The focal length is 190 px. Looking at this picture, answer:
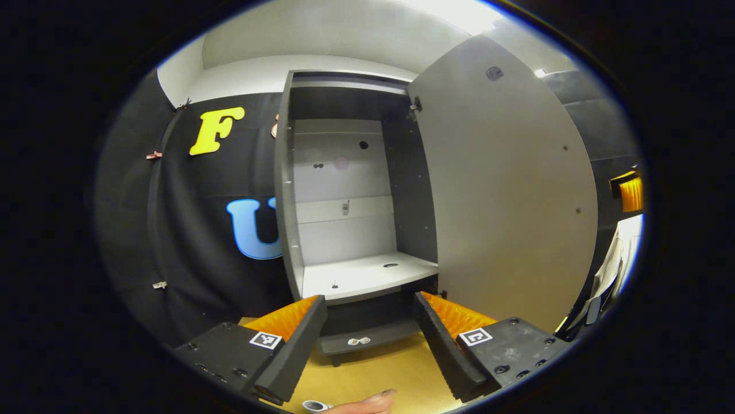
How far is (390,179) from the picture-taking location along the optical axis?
71.9 centimetres

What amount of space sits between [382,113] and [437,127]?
33.8cm

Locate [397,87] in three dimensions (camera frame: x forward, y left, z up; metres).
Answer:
(0.449, -0.098, 0.432)

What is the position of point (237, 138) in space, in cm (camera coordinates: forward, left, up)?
(69.1, 64.3, 39.9)

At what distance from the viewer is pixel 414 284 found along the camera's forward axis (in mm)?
588

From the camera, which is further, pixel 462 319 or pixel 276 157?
pixel 276 157

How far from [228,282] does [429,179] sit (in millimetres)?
960

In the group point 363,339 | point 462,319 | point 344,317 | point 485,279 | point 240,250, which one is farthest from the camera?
point 240,250

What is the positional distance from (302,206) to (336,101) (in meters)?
0.421

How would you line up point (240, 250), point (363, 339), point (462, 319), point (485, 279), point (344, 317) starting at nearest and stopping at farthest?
point (462, 319)
point (485, 279)
point (363, 339)
point (344, 317)
point (240, 250)

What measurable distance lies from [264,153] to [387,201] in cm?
63.8

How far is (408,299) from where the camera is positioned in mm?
606

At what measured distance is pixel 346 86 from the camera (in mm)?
404

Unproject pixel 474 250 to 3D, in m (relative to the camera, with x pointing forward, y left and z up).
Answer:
(0.339, -0.232, -0.102)

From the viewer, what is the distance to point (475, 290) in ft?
1.082

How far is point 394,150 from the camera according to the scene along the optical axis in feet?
2.119

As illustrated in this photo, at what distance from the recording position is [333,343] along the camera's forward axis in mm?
371

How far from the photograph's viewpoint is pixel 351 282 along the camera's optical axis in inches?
16.67

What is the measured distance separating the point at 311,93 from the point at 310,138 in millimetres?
244

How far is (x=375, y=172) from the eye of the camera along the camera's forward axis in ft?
2.344

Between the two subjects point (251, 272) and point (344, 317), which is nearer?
point (344, 317)

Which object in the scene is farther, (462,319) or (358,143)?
(358,143)

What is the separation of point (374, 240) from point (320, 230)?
0.684 feet
